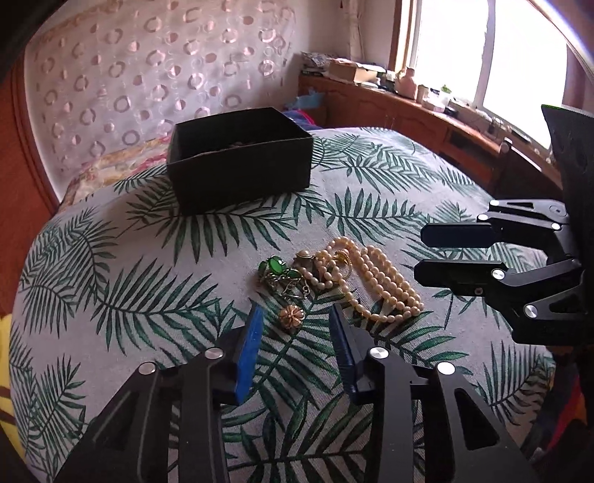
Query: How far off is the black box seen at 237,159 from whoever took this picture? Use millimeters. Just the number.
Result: 169
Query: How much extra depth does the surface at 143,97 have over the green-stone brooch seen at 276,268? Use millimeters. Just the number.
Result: 1021
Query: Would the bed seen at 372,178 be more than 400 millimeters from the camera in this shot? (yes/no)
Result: no
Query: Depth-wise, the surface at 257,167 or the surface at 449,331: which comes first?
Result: surface at 449,331
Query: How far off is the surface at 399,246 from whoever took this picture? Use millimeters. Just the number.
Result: 180
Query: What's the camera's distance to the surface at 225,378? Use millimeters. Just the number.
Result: 67
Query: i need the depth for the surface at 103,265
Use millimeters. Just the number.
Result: 149
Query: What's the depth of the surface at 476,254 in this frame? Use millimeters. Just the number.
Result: 179
